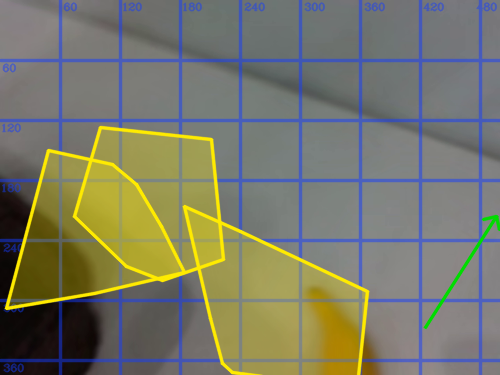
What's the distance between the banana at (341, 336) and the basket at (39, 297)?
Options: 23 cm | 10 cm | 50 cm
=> 23 cm
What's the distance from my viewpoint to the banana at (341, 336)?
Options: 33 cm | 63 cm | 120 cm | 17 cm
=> 33 cm
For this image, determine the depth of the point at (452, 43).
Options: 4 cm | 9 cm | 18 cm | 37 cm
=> 37 cm
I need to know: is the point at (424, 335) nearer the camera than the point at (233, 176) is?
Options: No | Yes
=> Yes
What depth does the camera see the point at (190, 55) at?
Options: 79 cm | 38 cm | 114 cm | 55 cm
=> 55 cm
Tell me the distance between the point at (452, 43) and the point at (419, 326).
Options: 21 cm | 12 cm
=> 21 cm
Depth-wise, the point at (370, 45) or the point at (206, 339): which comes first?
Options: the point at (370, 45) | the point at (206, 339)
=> the point at (206, 339)
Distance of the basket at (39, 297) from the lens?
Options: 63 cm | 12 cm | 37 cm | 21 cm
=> 37 cm
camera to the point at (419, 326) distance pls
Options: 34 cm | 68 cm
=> 34 cm
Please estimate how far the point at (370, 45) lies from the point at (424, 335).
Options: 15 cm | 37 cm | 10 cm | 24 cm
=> 24 cm
